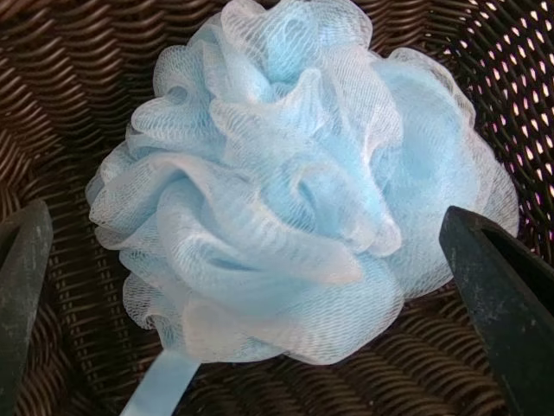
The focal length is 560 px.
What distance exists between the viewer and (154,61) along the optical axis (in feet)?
0.757

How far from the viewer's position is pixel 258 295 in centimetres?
17.4

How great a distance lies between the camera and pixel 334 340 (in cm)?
18.2

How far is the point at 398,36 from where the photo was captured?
0.290 metres

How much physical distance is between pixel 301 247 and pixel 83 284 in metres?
0.129

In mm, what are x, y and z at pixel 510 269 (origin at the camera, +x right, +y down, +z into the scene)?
(42, 11, 106)

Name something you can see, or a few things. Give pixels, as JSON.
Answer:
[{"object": "light-blue mesh bath puff", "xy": [292, 213]}]

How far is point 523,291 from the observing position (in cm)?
10.0

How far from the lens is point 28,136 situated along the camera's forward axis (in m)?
0.244

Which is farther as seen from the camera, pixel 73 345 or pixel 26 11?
pixel 73 345

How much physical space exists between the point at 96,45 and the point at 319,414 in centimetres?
16.3

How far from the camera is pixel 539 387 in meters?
0.093

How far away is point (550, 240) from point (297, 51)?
165mm

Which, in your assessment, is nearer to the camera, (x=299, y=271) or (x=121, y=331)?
(x=299, y=271)

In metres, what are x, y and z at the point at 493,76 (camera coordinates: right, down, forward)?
(0.102, -0.062, 0.286)

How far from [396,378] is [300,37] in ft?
0.425

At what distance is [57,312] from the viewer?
0.245 metres

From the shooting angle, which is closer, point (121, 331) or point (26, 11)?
point (26, 11)
